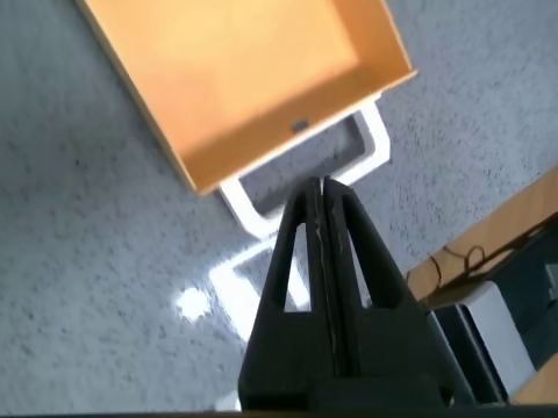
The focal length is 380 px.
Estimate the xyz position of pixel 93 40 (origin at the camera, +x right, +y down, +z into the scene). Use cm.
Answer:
(-13.3, -12.2, 27.2)

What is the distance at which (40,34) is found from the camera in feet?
0.857

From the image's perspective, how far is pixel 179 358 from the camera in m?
0.305

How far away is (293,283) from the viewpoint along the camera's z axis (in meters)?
0.332

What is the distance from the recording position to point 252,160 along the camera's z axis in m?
0.271

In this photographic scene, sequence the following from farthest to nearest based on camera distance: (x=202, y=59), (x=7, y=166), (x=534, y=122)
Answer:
(x=534, y=122), (x=202, y=59), (x=7, y=166)

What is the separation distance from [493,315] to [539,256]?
4.13 inches

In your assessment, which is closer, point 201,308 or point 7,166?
point 7,166

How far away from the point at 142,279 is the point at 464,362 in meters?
0.392

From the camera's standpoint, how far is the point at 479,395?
45.3 centimetres

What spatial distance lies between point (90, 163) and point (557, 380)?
2.116 meters

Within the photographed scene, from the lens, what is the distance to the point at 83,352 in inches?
11.09

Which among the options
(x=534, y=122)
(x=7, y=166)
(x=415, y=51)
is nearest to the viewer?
(x=7, y=166)

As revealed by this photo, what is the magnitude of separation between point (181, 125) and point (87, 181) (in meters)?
0.080

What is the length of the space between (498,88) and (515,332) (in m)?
0.294

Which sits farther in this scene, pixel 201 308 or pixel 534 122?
pixel 534 122

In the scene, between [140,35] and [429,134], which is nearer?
[140,35]

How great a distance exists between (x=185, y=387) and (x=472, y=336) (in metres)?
0.334

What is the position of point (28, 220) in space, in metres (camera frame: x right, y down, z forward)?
(-0.175, 0.008, 0.266)

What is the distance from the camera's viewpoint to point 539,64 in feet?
1.374

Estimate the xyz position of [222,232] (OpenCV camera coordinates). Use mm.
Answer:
(-46, 20, 311)

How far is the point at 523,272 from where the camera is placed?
0.461 metres

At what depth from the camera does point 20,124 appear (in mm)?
261
